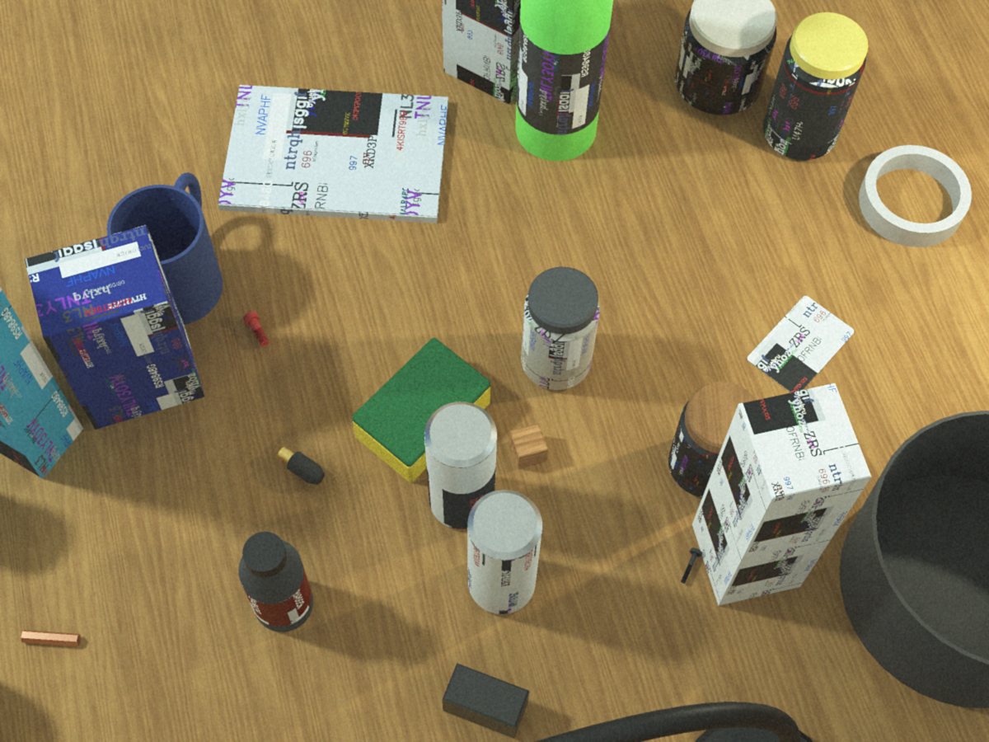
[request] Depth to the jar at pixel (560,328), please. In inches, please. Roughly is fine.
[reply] 43 inches.
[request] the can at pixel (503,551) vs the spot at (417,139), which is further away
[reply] The spot at (417,139).
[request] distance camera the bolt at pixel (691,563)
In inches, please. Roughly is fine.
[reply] 44 inches.
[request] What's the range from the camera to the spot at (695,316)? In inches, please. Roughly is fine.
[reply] 48 inches.
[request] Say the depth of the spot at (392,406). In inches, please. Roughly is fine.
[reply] 45 inches.
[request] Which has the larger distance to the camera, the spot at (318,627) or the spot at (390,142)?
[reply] The spot at (390,142).
